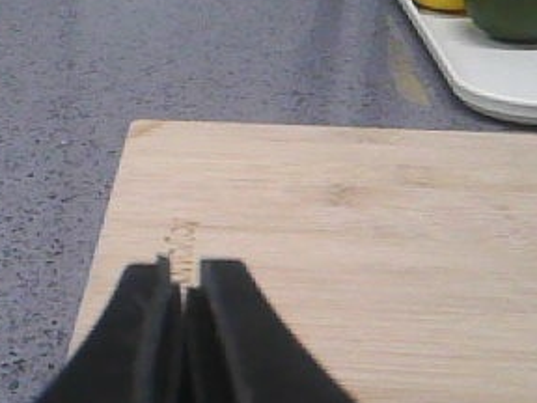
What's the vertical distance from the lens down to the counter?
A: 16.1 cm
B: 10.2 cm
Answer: A
